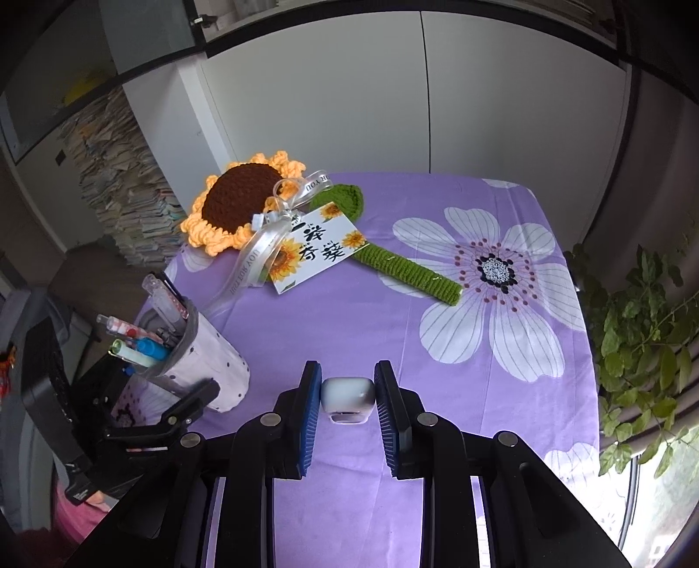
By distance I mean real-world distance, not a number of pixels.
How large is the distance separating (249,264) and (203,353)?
0.410ft

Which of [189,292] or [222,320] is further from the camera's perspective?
[189,292]

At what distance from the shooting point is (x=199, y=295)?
1.052 feet

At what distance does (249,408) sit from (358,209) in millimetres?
274

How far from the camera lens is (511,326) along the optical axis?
0.229m

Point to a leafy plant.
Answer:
(642,327)

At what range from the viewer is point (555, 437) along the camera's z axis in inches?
6.15

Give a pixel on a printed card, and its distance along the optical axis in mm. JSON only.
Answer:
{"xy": [314, 248], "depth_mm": 290}

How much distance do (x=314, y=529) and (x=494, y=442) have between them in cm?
17.6

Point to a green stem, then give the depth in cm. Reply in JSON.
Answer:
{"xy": [410, 271], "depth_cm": 26.1}

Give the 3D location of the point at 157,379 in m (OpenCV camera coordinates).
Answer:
(-0.134, 0.058, 0.150)

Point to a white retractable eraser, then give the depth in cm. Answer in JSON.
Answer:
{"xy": [348, 393], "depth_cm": 11.2}

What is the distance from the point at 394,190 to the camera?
38.1cm

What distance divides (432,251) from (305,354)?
0.596 ft

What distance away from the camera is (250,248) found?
0.269 metres

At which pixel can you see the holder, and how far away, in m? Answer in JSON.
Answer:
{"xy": [214, 362], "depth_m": 0.188}

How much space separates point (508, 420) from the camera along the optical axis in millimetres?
178

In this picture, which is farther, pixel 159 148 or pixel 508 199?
pixel 159 148

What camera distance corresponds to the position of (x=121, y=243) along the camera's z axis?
1.150 m

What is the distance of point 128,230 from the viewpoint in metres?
1.044

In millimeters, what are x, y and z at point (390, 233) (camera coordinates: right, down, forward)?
(54, -82, 326)

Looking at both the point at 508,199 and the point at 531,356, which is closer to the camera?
the point at 531,356

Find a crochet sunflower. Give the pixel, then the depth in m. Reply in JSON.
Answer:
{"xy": [236, 201], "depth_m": 0.321}
